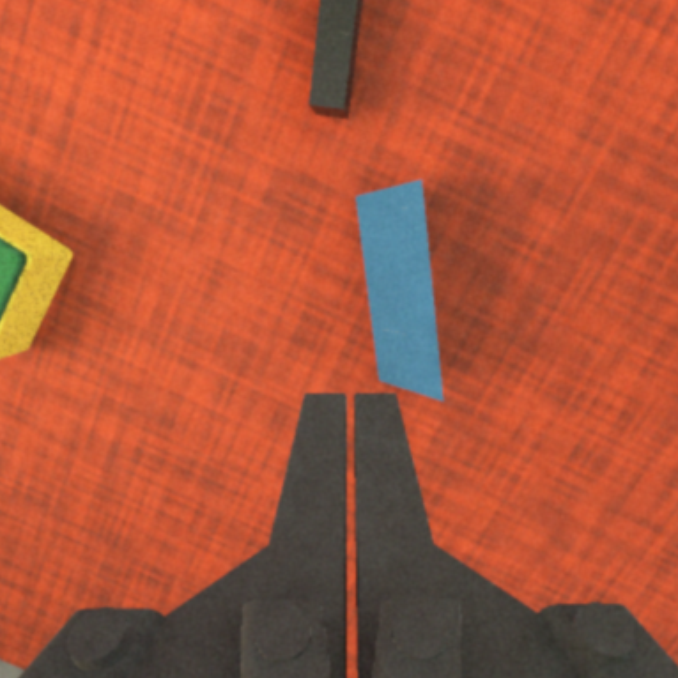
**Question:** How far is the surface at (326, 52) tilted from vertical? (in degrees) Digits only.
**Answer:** 90

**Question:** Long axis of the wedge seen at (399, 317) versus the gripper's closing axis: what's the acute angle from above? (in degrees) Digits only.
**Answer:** 83

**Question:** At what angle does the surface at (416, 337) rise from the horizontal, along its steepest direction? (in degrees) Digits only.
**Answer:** 56

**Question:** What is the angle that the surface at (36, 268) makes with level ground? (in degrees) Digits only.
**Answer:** 89

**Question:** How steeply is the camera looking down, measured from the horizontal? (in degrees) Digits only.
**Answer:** 77

